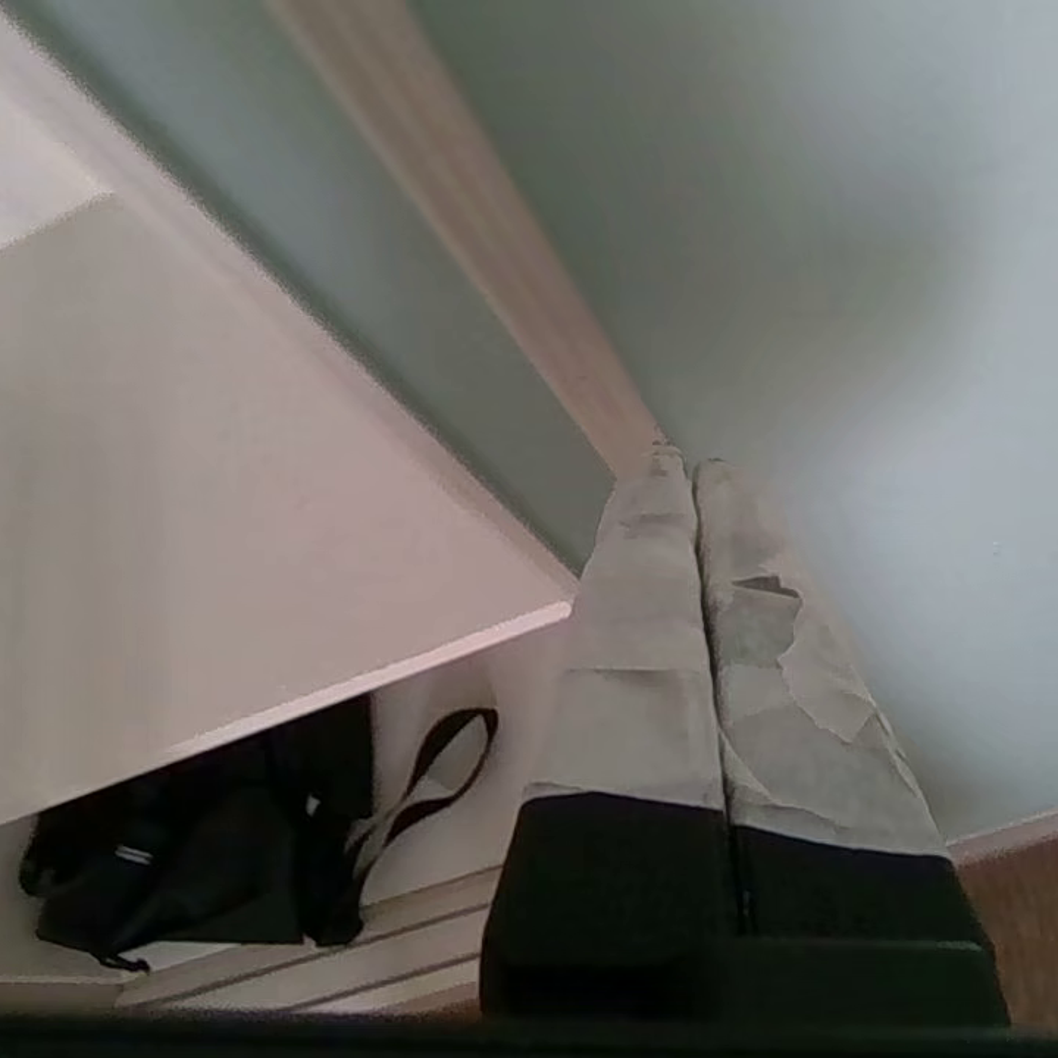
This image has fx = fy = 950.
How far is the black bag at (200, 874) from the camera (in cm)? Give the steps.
Physical span ≈ 46.1 cm
Edge pixels: (37, 934), (481, 772)
Span in pixels = sqrt((481 - 37)^2 + (934 - 772)^2) = 473 px
Depth = focal length * physical span / span in pixels = 950 * 46.1 / 473 = 92.6 cm
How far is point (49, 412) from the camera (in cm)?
67.0
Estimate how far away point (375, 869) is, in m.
0.95
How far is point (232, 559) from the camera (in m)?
0.55
